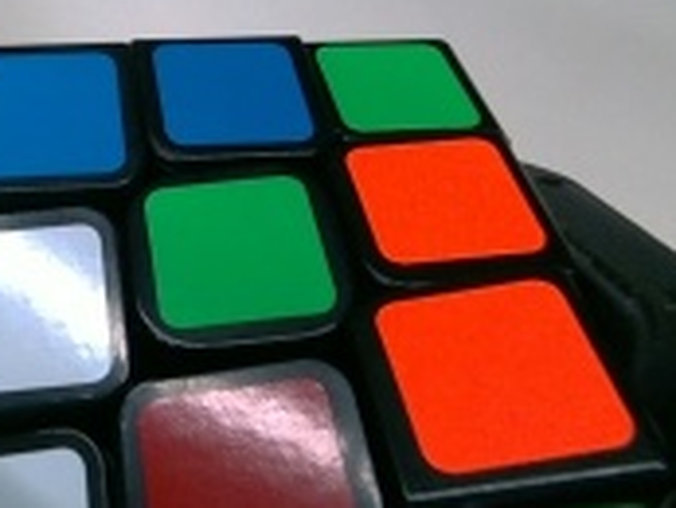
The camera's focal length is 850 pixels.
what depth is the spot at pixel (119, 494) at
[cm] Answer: Approximately 6.6 centimetres.
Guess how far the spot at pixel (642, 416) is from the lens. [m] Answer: About 0.076 metres.
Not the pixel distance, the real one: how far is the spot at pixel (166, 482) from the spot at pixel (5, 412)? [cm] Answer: Estimated: 1.5 centimetres.
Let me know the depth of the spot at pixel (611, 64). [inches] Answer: The depth is 7.5 inches.
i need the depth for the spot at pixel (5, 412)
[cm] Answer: Looks like 6.8 centimetres.
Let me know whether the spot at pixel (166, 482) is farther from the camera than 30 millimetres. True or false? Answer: True
